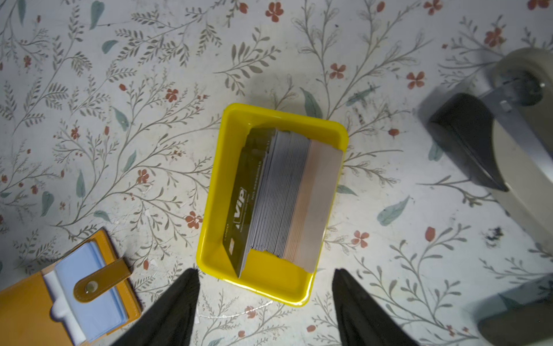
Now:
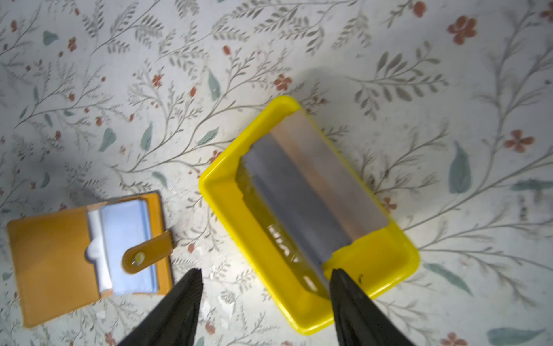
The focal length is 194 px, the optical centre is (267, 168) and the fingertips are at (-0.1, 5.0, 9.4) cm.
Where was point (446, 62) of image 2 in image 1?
[273, 36]
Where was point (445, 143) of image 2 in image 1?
[294, 92]
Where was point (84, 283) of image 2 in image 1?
[56, 344]
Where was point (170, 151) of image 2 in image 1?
[103, 187]
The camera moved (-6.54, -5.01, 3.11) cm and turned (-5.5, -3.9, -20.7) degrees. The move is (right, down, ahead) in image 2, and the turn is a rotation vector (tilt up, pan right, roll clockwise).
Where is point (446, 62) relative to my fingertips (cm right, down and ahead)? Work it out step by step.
Same point in image 1: (273, 36)
Lens distortion: small
Without the rotation = (273, 36) rotated by (5.5, 3.9, 20.7) degrees = (341, 19)
Parallax in x = 341 - 446 = -105 px
Pixels from centre = 341 - 267 = 74 px
Depth = (focal length * move right - pixels from centre * move ahead) / parallax = (194 * (-6.54) - 74 * 3.11) / (-105) = (-1268.76 - 230.14) / (-105) = -1498.9 / (-105) = 14.3 cm
Right of the camera: about 13.3 cm
Down from the camera: about -7.4 cm
From the fingertips = (right, down, depth) - fingertips = (13.3, -7.4, 14.3) - (-0.1, 5.0, 9.4) = (13.4, -12.4, 4.9) cm
Between the fingers? no
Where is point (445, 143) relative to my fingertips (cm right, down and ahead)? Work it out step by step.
Same point in image 1: (294, 92)
Lens distortion: small
Without the rotation = (294, 92) rotated by (5.5, 3.9, 20.7) degrees = (339, 87)
Parallax in x = 339 - 445 = -106 px
Pixels from centre = 339 - 267 = 72 px
Depth = (focal length * move right - pixels from centre * move ahead) / parallax = (194 * (-6.54) - 72 * 3.11) / (-106) = (-1268.76 - 223.92) / (-106) = -1492.68 / (-106) = 14.1 cm
Right of the camera = (x - centre x) * depth / focal length = (445 - 267) * 14.1 / 194 = 12.9 cm
Down from the camera = (y - centre y) * depth / focal length = (143 - 168) * 14.1 / 194 = -1.8 cm
From the fingertips = (right, down, depth) - fingertips = (12.9, -1.8, 14.1) - (-0.1, 5.0, 9.4) = (13.0, -6.8, 4.7) cm
Between the fingers? no
